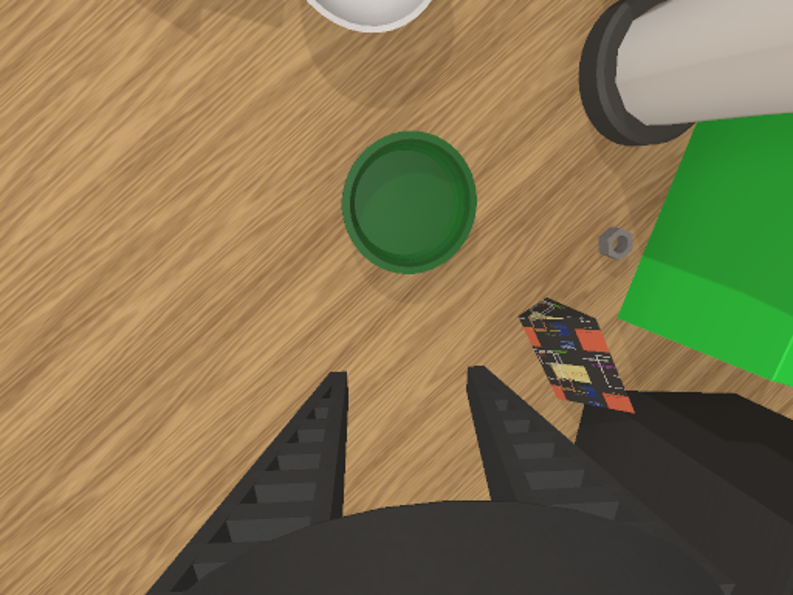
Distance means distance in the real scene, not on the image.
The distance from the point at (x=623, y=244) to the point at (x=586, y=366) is 9 cm.
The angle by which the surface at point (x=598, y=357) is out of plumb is 25°.
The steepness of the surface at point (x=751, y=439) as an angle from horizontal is 90°.
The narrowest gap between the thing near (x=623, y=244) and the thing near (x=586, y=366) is 5 cm.
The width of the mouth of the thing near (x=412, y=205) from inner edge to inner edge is 7 cm.
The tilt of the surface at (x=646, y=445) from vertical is 0°.
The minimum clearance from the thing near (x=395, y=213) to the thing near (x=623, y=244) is 10 cm.
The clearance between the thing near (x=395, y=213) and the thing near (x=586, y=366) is 7 cm.
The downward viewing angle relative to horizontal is 69°.
